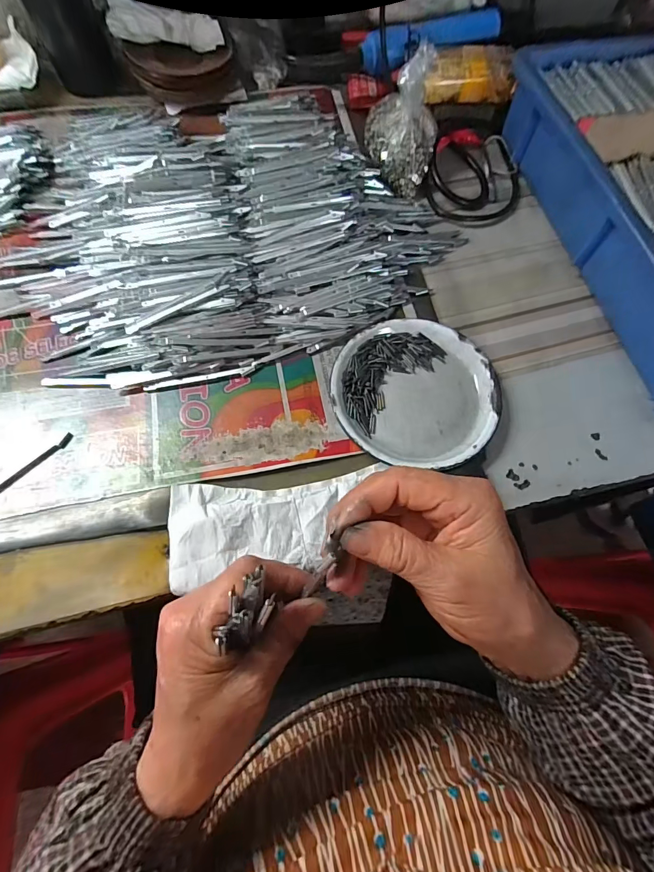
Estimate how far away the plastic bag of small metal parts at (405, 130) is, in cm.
40.3
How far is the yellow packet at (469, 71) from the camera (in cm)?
43.5
